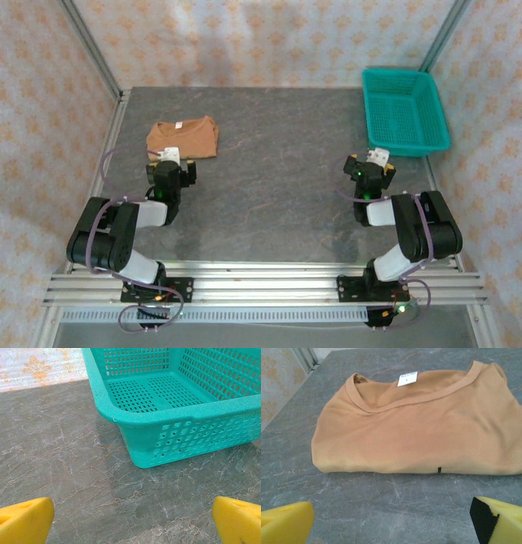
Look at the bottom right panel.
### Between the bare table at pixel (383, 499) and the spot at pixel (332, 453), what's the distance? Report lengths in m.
about 0.071 m

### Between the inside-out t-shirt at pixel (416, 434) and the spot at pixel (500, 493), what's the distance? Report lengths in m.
about 0.097 m

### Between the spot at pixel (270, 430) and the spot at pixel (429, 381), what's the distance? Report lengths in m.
about 0.260 m

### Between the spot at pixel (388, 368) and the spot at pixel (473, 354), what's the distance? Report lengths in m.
about 0.167 m

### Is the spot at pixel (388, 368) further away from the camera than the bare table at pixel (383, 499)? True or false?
true

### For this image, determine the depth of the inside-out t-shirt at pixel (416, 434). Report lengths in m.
about 0.169 m

